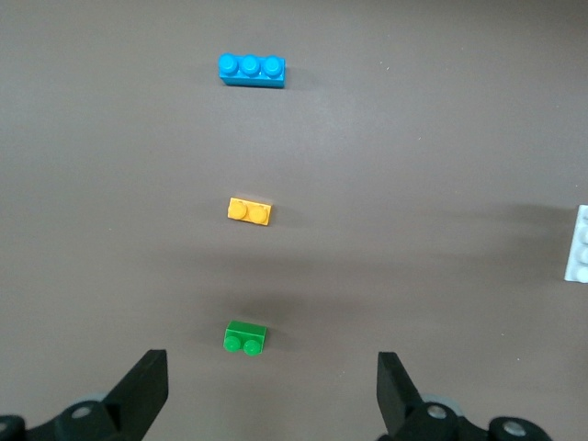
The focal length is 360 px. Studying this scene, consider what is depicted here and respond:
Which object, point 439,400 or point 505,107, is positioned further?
point 439,400

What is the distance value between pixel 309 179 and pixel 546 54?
0.409 metres

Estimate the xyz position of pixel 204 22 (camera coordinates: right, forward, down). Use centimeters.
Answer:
(-14.1, 54.0, -30.9)

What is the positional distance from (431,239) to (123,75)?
0.554 m

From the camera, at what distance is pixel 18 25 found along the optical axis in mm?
542

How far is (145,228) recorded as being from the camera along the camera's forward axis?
0.584m

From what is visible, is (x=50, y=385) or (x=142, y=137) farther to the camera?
(x=50, y=385)

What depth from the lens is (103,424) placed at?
101 mm

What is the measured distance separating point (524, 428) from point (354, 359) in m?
0.545

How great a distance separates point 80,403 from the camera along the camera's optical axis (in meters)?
0.108

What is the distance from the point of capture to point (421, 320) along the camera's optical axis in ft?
1.968

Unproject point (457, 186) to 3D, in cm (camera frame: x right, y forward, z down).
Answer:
(25.7, 56.9, -6.2)

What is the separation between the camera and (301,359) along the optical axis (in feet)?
2.007

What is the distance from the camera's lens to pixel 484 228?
57.8cm

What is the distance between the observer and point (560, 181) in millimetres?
566

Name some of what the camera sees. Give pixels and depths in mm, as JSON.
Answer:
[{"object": "blue three-stud brick", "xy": [253, 71], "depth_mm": 511}, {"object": "yellow block", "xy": [250, 211], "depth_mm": 535}, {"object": "green two-stud brick", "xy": [245, 338], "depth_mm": 566}]

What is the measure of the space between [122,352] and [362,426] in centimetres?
44.1

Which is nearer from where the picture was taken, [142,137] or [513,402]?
[142,137]
